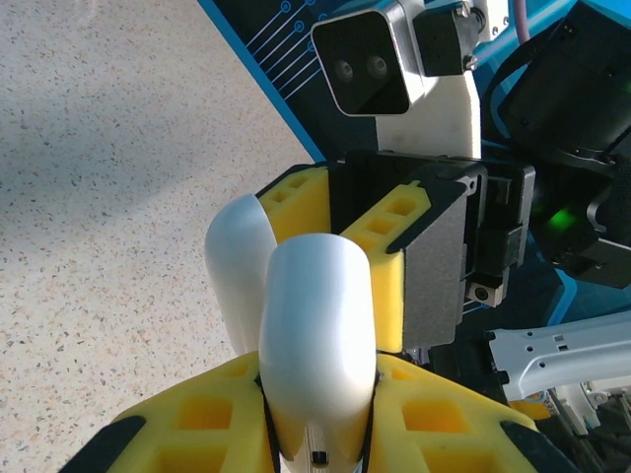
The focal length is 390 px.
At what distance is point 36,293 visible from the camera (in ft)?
0.80

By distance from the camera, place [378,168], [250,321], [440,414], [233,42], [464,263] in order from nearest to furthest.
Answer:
[440,414] → [250,321] → [464,263] → [378,168] → [233,42]

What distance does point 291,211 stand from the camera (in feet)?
0.52

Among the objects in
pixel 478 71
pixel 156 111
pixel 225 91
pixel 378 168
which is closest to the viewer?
pixel 378 168

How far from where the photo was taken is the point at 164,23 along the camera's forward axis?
49.1cm

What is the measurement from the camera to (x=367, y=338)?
66mm

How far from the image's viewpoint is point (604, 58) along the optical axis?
0.16m

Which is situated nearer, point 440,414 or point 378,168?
point 440,414

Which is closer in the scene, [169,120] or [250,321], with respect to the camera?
[250,321]

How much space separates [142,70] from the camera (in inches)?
16.47

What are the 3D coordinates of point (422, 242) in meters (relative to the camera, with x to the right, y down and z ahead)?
(0.032, 0.002, 0.115)

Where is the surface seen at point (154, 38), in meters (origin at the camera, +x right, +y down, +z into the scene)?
(-0.195, -0.239, 0.461)

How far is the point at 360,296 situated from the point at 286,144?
1.827 feet

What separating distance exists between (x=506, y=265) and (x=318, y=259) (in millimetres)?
108

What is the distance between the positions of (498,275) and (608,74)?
9.9cm

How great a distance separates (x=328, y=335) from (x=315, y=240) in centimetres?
1.9

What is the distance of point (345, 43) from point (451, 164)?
6.3cm

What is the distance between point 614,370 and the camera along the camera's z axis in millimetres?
367

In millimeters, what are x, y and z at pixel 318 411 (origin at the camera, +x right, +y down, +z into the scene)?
(1, 28, 61)

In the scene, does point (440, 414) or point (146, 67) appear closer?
point (440, 414)

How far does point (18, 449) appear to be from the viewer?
20.4 cm

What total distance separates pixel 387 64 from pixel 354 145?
552 millimetres

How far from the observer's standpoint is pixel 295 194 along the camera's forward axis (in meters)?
0.16
